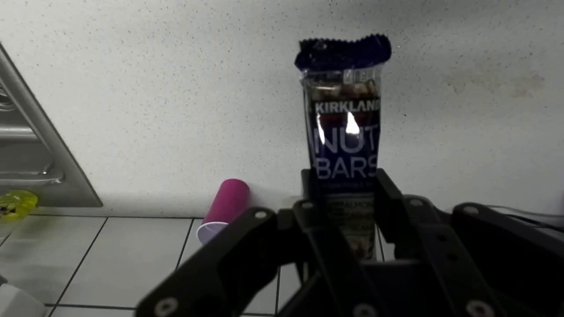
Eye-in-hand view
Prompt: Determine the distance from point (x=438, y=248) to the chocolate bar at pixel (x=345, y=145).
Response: Roughly 6.5 centimeters in a straight line.

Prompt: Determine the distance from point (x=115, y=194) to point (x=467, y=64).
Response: Roughly 69.3 centimeters in a straight line.

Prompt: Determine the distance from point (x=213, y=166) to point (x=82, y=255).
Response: Roughly 33.9 centimeters in a straight line.

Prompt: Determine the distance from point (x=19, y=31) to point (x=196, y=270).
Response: Roughly 54.7 centimeters in a straight line.

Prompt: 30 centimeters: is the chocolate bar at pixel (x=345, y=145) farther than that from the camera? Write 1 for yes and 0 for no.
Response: 0

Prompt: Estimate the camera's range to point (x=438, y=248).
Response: The depth is 9.1 centimeters.

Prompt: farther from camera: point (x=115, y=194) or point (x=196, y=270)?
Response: That would be point (x=115, y=194).

